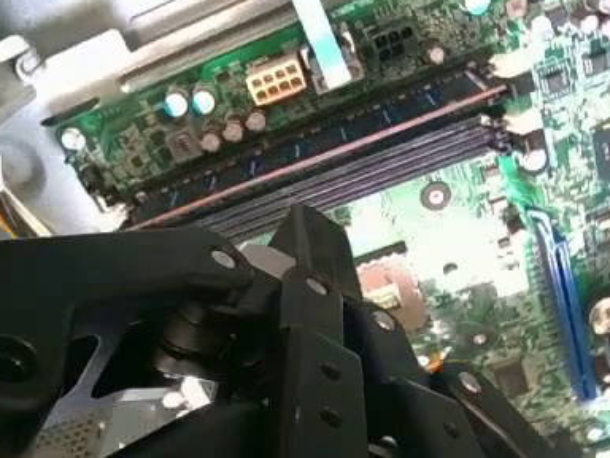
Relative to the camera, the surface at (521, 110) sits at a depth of 22.7 centimeters.
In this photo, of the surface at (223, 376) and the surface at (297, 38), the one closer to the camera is the surface at (223, 376).
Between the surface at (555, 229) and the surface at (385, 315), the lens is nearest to the surface at (385, 315).
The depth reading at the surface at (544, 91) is 22.9 centimeters.
